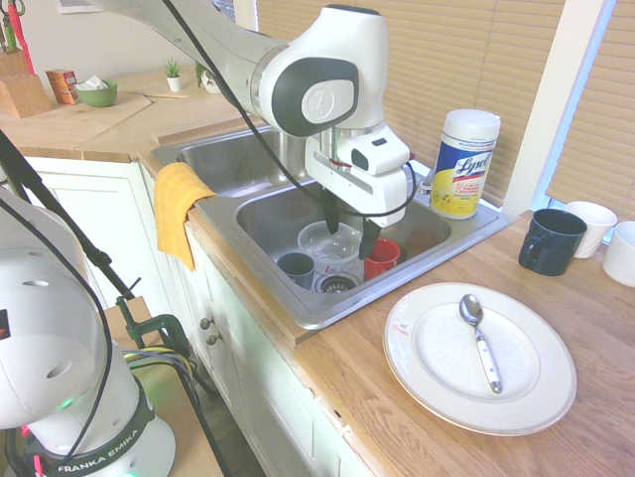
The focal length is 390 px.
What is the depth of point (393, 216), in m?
0.52
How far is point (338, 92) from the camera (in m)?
0.42
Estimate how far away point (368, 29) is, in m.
0.43
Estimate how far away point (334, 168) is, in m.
0.58
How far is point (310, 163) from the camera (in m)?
0.63
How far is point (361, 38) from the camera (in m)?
0.43
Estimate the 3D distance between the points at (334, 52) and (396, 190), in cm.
18.2
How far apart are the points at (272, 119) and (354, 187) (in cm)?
16.6
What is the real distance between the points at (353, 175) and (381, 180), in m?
0.07
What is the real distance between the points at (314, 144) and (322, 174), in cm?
4.8
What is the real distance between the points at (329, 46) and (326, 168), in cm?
20.5
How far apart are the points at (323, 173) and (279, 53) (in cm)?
22.0
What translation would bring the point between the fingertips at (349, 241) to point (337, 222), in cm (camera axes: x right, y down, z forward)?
-1.9, -3.4, 1.9
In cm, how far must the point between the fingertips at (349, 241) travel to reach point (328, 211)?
6.3
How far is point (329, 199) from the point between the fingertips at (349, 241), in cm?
8.1
